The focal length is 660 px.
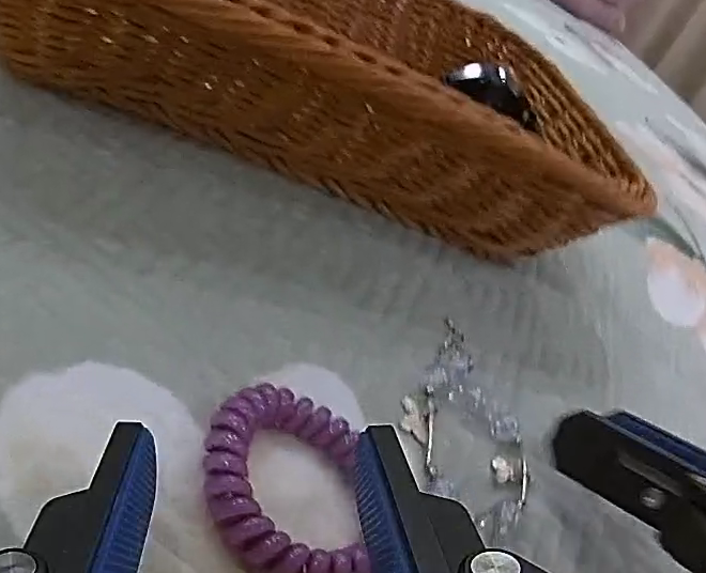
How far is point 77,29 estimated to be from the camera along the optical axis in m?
0.18

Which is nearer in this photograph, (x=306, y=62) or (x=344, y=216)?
(x=306, y=62)

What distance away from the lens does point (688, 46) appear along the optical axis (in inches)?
74.18

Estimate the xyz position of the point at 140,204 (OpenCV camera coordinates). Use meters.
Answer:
(-0.065, -0.025, 0.194)

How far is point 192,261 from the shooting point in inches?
7.44

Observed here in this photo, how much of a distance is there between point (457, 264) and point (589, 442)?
105 millimetres

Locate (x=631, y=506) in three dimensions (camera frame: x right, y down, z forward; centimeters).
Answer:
(7.5, 5.7, 15.7)

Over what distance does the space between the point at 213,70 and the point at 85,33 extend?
4.4 centimetres

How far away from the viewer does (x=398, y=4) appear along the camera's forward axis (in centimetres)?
34.7

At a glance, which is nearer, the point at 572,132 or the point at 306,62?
the point at 306,62

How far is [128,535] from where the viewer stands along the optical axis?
0.09 m

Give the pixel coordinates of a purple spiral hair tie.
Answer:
(275,491)

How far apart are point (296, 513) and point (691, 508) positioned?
0.313ft

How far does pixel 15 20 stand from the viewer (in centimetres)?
18.4

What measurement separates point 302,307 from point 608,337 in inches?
6.49

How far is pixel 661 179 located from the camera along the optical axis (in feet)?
1.95

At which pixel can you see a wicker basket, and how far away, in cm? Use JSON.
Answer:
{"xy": [275, 52], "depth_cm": 18.2}

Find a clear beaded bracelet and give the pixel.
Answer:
(473,427)

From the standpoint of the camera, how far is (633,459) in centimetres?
16.4

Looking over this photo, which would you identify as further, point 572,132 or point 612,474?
point 572,132
